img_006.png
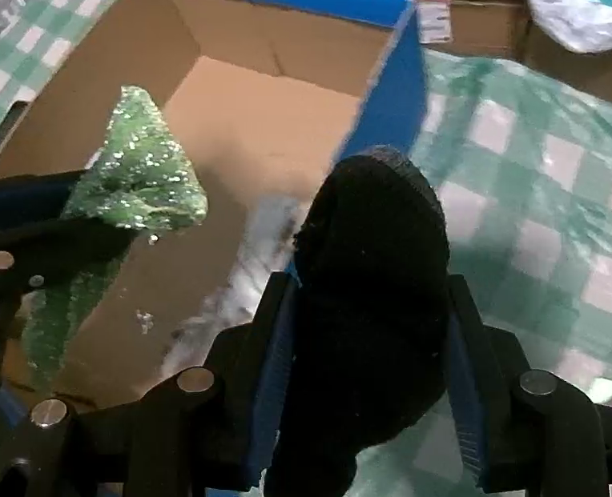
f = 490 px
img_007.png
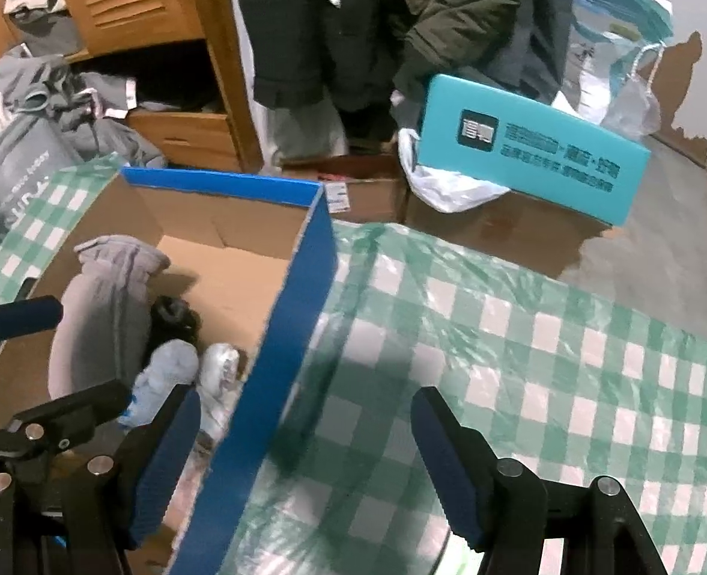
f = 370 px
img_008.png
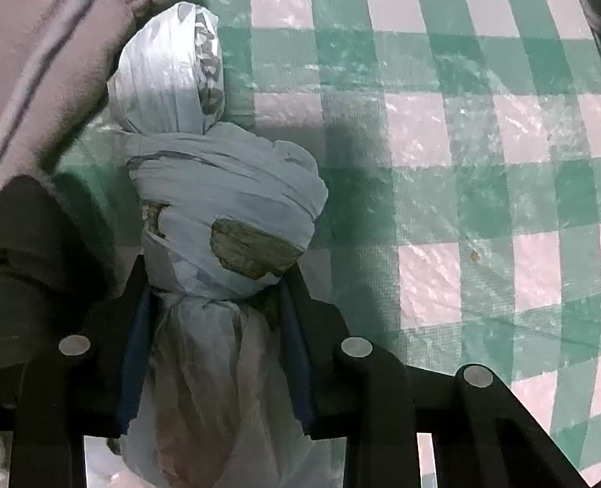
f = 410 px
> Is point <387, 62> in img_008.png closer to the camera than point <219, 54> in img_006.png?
Yes.
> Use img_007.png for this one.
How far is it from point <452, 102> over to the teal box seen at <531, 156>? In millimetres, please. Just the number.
129
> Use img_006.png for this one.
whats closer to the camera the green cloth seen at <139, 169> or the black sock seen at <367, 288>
black sock
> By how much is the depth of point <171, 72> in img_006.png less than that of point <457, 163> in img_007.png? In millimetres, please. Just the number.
88
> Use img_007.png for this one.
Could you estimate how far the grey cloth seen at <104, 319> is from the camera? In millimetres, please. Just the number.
248
